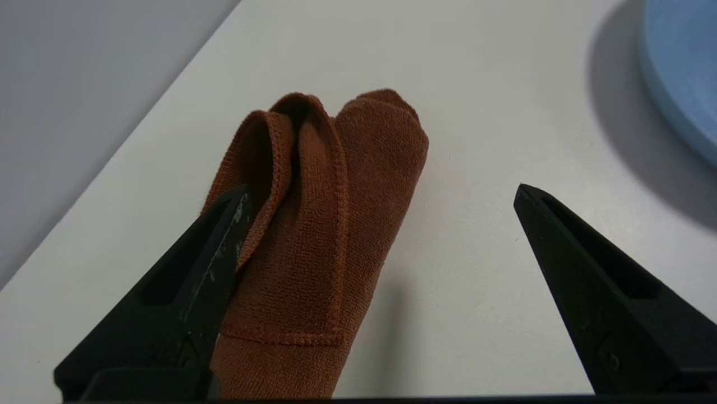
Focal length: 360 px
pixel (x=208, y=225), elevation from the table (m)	0.11
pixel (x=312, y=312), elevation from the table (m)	0.06
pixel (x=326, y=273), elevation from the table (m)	0.06
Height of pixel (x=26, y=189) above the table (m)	0.03
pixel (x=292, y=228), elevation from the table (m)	0.06
